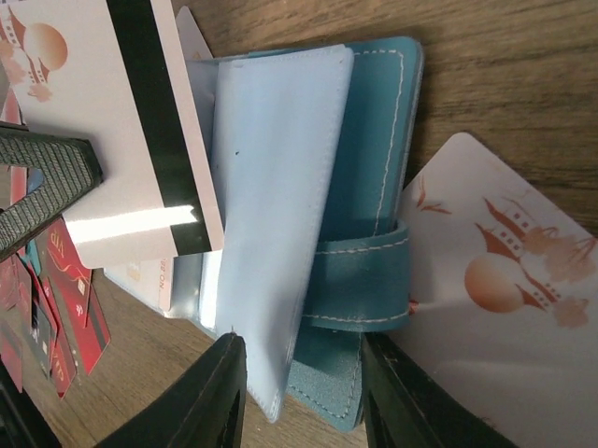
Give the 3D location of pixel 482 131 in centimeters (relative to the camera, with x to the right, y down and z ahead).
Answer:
(4.0, -2.0, 7.8)

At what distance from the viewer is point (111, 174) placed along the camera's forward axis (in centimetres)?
11.7

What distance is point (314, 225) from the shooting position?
0.285 feet

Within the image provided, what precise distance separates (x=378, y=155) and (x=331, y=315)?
0.128ft

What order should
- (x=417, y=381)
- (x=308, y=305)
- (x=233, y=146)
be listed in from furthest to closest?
(x=233, y=146)
(x=308, y=305)
(x=417, y=381)

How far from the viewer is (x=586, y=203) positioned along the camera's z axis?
2.64 inches

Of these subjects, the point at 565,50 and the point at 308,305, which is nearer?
the point at 565,50

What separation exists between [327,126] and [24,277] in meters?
0.358

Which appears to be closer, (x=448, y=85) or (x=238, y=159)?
(x=448, y=85)

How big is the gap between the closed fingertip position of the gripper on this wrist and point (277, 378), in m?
0.010

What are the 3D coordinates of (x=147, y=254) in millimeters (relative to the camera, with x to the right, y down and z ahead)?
(-52, 11, 126)

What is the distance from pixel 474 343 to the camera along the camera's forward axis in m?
0.081

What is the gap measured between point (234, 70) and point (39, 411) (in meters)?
0.377

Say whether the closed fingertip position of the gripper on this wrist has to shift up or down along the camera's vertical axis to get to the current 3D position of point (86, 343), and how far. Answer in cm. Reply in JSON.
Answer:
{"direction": "down", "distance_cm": 4.5}

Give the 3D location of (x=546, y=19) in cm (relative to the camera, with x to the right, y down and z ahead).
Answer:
(4.8, -4.0, 7.0)

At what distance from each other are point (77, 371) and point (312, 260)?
0.253 metres

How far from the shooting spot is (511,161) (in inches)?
2.94

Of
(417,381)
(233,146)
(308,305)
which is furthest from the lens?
(233,146)

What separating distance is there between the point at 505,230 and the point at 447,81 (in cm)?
3.6

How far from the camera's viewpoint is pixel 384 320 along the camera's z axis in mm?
81

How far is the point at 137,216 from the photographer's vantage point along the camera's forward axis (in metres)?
0.121

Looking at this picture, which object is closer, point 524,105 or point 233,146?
point 524,105

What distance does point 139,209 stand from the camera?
0.120m

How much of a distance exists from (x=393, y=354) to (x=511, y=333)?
25 mm

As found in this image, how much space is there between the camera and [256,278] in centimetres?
10.5

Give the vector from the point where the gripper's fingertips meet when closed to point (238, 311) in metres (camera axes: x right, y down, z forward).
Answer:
(-0.020, -0.007, 0.018)

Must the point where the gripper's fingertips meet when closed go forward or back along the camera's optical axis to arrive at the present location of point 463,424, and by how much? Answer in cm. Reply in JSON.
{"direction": "back", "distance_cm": 4.1}
